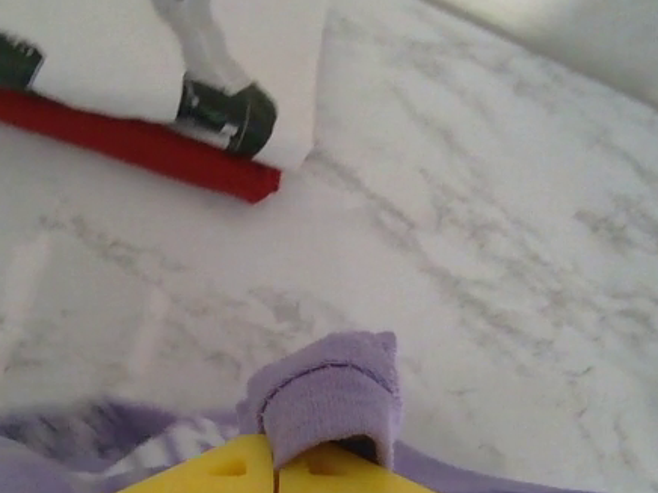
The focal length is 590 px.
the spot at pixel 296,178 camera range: 0.441 metres
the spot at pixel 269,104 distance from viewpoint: 0.380 metres
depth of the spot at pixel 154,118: 0.351 metres
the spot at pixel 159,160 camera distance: 0.377 metres
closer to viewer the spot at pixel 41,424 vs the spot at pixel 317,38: The spot at pixel 41,424
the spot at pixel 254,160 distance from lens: 0.385 metres
